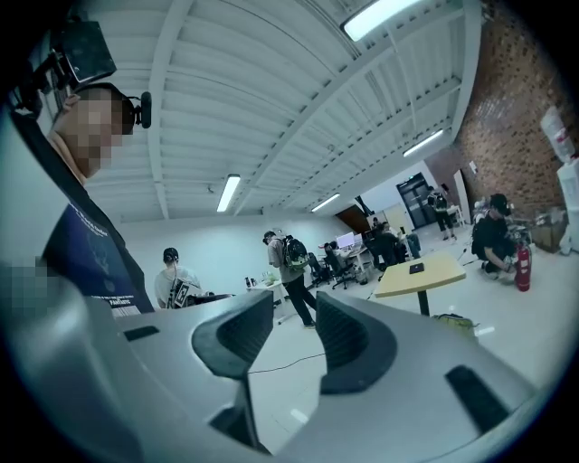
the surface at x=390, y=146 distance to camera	2.63 m
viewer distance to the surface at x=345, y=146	2.40 m
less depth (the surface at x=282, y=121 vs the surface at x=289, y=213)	the surface at x=282, y=121
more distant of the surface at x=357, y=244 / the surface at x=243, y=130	the surface at x=357, y=244
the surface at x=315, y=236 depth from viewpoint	5.06 m
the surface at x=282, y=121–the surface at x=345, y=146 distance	1.47 m
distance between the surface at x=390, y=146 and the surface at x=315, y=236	3.70 m
